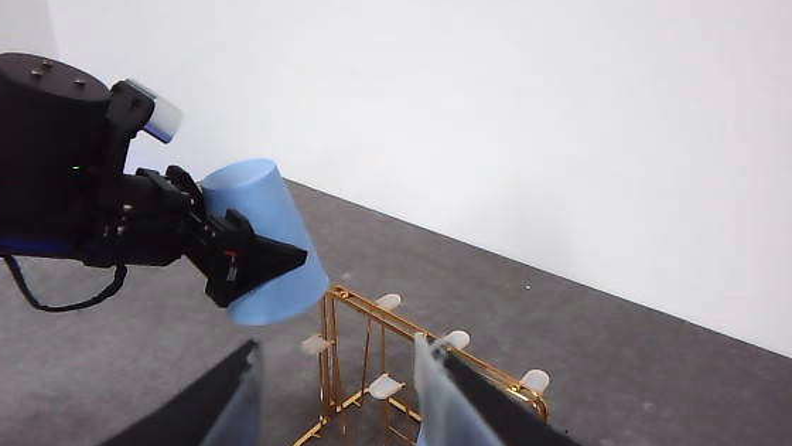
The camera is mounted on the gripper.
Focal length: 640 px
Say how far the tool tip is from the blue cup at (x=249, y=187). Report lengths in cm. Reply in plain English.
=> Around 31 cm to the blue cup at (x=249, y=187).
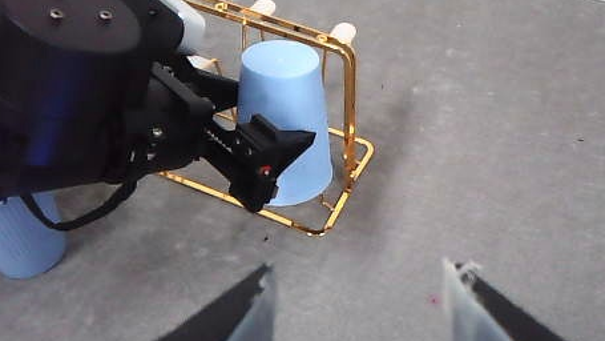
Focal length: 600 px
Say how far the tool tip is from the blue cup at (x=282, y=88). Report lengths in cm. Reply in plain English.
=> Around 27 cm to the blue cup at (x=282, y=88).
